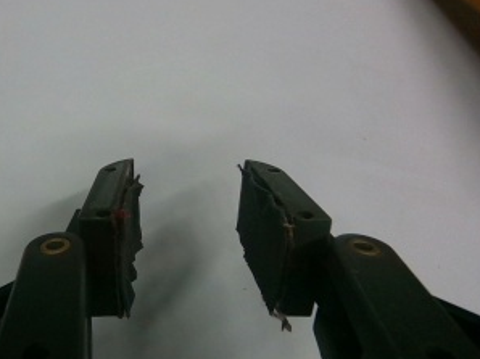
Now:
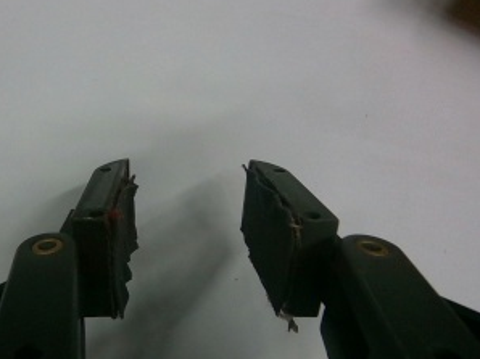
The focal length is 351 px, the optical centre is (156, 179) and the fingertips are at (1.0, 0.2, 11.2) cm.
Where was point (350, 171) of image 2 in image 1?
[348, 190]
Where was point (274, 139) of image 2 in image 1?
[273, 157]
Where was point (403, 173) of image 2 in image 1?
[400, 193]
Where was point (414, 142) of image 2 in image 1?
[411, 165]
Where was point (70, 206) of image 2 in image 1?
[72, 210]
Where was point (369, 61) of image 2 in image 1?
[368, 89]
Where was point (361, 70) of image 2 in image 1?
[360, 96]
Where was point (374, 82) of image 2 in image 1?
[372, 108]
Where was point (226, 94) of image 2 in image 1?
[226, 114]
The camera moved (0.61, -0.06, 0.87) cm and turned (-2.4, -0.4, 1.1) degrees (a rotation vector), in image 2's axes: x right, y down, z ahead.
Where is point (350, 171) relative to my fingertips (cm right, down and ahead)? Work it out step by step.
Match in image 1: (348, 190)
Lens distortion: small
Without the rotation = (348, 190) rotated by (2.4, 0.4, -1.1) degrees = (351, 172)
Parallax in x = 351 − 350 = 1 px, too small to triangulate
Estimated depth ≈ 13.1 cm
Right of the camera = (x − centre x) × depth ÷ focal length = (350 − 156) × 13.1 ÷ 351 = 7.2 cm
Down from the camera = (y − centre y) × depth ÷ focal length = (171 − 179) × 13.1 ÷ 351 = -0.3 cm
Offset = (right, down, depth) − fingertips = (7.2, -0.3, 13.1) − (1.0, 0.2, 11.2) = (6.2, -0.5, 1.9) cm
If I closed now, would that point be between the fingertips? no
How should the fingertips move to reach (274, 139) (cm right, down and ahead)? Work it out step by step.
Match in image 1: (273, 157)
Lens distortion: small
Without the rotation = (273, 157) rotated by (2.4, 0.4, -1.1) degrees = (276, 140)
Parallax in x = 276 − 274 = 2 px, too small to triangulate
Estimated depth ≈ 13.5 cm
Right of the camera = (x − centre x) × depth ÷ focal length = (274 − 156) × 13.5 ÷ 351 = 4.5 cm
Down from the camera = (y − centre y) × depth ÷ focal length = (139 − 179) × 13.5 ÷ 351 = -1.5 cm
Offset = (right, down, depth) − fingertips = (4.5, -1.5, 13.5) − (1.0, 0.2, 11.2) = (3.5, -1.7, 2.3) cm
If I closed now, would that point be between the fingertips? no
